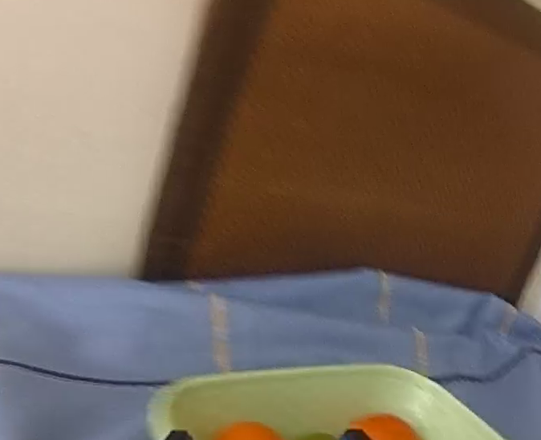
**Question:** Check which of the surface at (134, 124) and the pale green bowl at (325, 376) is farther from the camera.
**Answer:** Of the surface at (134, 124) and the pale green bowl at (325, 376), the more remote from the camera is the surface at (134, 124).

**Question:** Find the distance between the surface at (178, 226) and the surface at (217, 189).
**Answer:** distance from the surface at (178, 226) to the surface at (217, 189) is roughly 3.9 cm

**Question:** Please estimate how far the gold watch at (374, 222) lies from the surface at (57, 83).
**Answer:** No gold watch in view, so I can't say.

